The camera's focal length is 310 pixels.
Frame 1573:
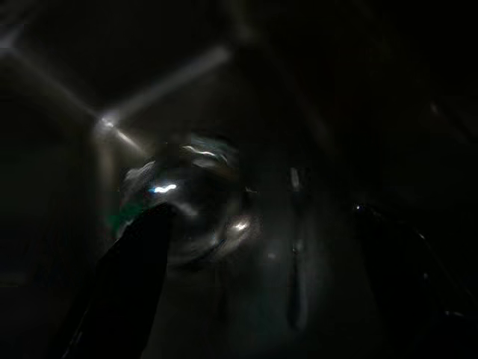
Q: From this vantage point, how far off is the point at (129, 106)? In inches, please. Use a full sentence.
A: Seen from the camera, the point at (129, 106) lies at a depth of 17.9 inches.
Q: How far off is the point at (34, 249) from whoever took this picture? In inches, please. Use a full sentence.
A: The z-distance from the camera to the point at (34, 249) is 12.2 inches.
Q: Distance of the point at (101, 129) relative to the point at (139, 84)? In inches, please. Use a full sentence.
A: The estimated distance from the point at (101, 129) to the point at (139, 84) is 3.5 inches.
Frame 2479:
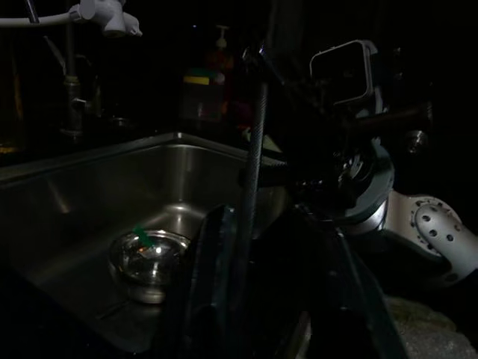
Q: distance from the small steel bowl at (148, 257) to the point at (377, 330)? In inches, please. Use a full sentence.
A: The small steel bowl at (148, 257) and the point at (377, 330) sit about 21.3 inches from each other.
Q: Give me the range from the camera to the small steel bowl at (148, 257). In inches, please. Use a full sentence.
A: The depth of the small steel bowl at (148, 257) is 21.7 inches.
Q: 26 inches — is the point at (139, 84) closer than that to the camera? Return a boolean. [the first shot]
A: True
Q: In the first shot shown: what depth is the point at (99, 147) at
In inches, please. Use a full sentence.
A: The z-distance from the camera to the point at (99, 147) is 17.4 inches.
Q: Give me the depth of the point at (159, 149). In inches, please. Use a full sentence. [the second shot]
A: The estimated depth of the point at (159, 149) from the camera is 26.8 inches.
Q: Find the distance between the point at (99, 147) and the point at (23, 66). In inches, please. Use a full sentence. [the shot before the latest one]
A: The direct distance between the point at (99, 147) and the point at (23, 66) works out to 5.2 inches.
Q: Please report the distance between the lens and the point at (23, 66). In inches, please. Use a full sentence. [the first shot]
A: From where the picture was taken, the point at (23, 66) is about 14.9 inches away.
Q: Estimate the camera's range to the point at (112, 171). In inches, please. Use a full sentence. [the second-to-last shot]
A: Measured from the camera, the point at (112, 171) is 16.6 inches away.
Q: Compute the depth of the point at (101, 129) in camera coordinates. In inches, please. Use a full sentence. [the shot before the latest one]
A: The point at (101, 129) appears at a camera distance of 17.9 inches.
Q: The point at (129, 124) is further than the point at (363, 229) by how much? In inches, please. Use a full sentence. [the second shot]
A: The depth of the point at (129, 124) exceeds that of the point at (363, 229) by 17.5 inches.
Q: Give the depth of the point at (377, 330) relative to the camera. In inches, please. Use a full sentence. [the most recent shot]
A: The image puts the point at (377, 330) at a depth of 2.5 inches.
